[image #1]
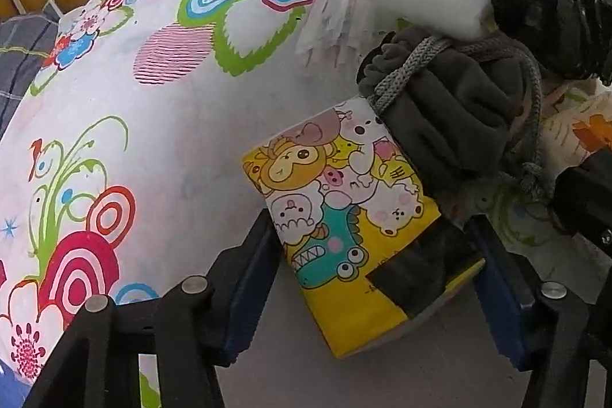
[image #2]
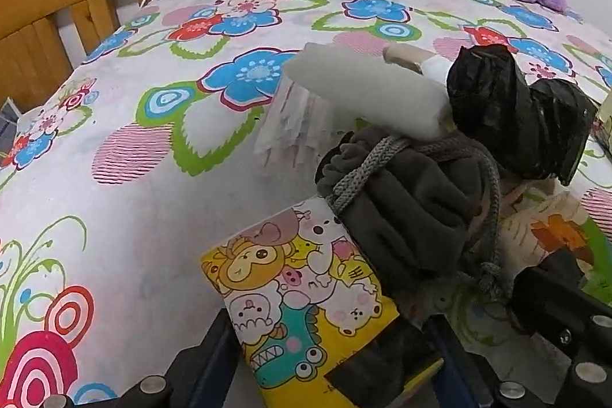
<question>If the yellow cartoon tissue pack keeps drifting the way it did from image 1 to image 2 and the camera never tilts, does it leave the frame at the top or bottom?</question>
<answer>bottom</answer>
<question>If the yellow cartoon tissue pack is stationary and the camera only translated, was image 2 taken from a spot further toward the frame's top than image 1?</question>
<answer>yes</answer>
